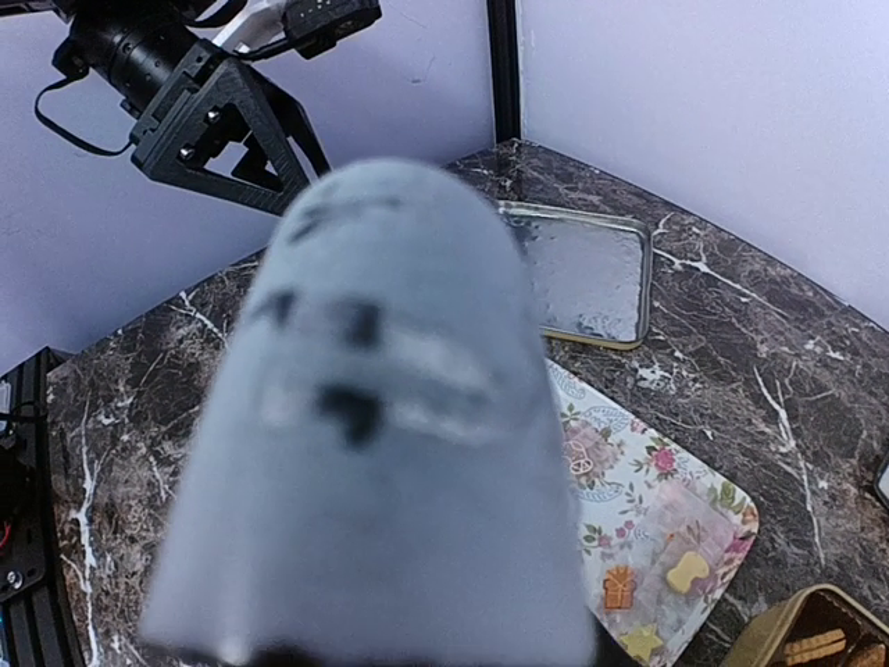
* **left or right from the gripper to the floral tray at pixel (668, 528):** right
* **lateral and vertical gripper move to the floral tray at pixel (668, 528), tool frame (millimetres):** right by 139, down by 121
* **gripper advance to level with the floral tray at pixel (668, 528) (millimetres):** 108
